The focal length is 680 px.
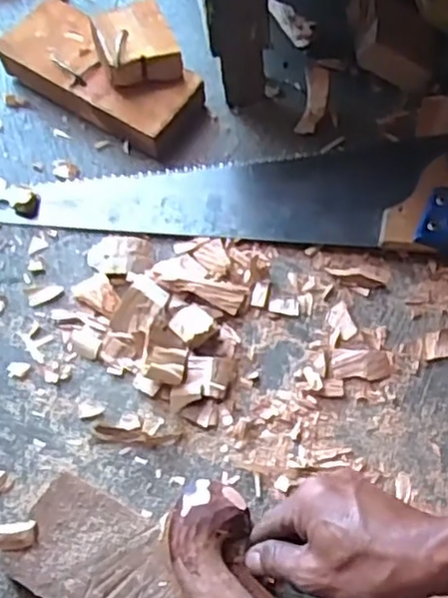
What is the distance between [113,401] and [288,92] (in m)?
0.333

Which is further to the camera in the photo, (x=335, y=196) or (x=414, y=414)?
(x=335, y=196)

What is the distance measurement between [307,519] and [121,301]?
0.851ft

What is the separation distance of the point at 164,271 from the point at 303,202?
13.6 centimetres

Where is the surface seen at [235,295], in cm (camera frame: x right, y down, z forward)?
(1.1, -0.2, 57.1)

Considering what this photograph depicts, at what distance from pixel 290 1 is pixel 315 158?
0.609 feet

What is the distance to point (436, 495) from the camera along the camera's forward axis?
49.7 centimetres

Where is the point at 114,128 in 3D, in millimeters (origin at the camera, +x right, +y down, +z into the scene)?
(-94, -147, 636)

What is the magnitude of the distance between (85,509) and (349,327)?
25.2cm

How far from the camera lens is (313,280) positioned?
57.9cm

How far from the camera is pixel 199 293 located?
0.566m

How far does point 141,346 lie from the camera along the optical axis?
553 millimetres

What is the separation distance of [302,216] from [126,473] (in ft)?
0.861

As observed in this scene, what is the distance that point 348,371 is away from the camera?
0.542 meters

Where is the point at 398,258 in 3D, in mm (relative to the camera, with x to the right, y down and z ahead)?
(152, -35, 586)

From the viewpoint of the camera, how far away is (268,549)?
41.0 cm

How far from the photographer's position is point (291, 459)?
0.515m

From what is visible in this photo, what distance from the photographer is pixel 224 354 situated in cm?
55.5

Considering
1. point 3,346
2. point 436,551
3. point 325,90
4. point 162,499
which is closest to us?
point 436,551

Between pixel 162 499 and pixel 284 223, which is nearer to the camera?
pixel 162 499

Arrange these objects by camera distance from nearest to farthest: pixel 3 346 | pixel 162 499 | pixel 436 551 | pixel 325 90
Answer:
pixel 436 551
pixel 162 499
pixel 3 346
pixel 325 90

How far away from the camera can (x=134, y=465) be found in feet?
1.718

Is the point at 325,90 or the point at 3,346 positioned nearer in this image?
the point at 3,346
